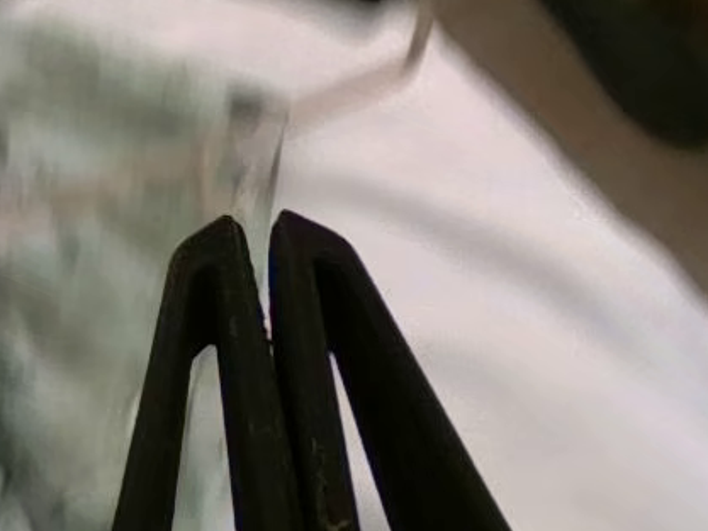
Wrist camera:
[request] At what distance from the camera does the spot at pixel (219, 117) appear? (Unit: m)
[reply] Roughly 0.391 m
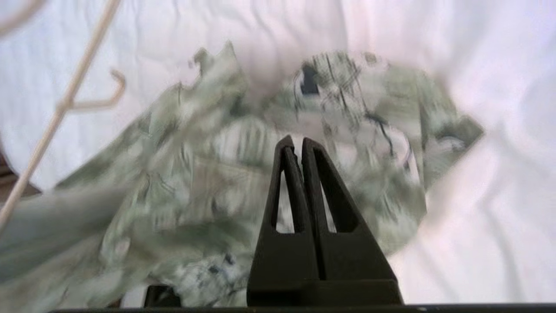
[request] At what distance from the camera does the spot at pixel (526, 264) appear? (Unit: m)
[reply] Roughly 0.223 m
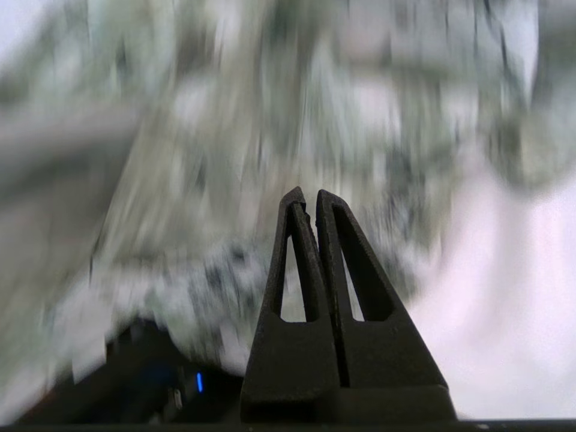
[request] At what distance from the camera does the spot at pixel (534, 284) appear? (Unit: m)
[reply] Roughly 0.250 m
